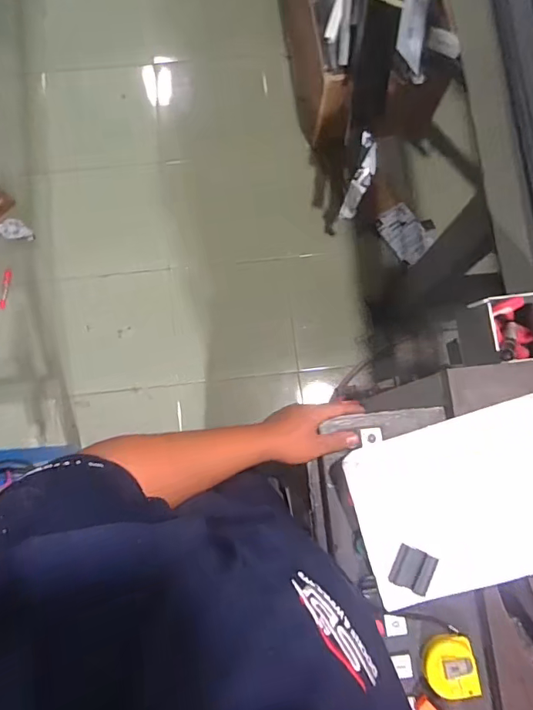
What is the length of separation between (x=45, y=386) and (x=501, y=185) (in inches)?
56.66

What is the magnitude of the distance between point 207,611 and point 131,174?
1.81 m

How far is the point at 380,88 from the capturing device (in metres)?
1.37

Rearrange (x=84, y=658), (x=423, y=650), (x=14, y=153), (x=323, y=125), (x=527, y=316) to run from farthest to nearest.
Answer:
(x=14, y=153)
(x=323, y=125)
(x=527, y=316)
(x=423, y=650)
(x=84, y=658)

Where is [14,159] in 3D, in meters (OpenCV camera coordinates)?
(-0.901, -0.697, 1.718)

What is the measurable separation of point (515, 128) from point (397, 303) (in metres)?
0.96

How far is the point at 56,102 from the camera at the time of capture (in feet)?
5.92

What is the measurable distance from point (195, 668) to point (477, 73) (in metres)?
1.02

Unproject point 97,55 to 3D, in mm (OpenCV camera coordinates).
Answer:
(-648, -1149, 1844)

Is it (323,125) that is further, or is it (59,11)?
(59,11)

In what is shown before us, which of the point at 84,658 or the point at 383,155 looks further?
the point at 383,155

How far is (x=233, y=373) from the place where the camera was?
5.367 ft

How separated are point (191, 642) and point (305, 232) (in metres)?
1.67

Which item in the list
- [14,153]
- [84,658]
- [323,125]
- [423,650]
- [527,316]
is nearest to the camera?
[84,658]

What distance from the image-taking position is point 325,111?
4.926 feet

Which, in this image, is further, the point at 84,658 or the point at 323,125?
the point at 323,125

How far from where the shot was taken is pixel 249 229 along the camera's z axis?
5.754 feet

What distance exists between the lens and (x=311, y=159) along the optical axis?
1.73 m

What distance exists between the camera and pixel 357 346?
164.7cm

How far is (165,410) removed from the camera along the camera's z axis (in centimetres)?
163.0

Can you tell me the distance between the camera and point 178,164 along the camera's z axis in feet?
5.76

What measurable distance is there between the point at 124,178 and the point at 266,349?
32.41 inches

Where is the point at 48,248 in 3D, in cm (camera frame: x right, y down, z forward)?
(-75.5, -37.0, 167.0)
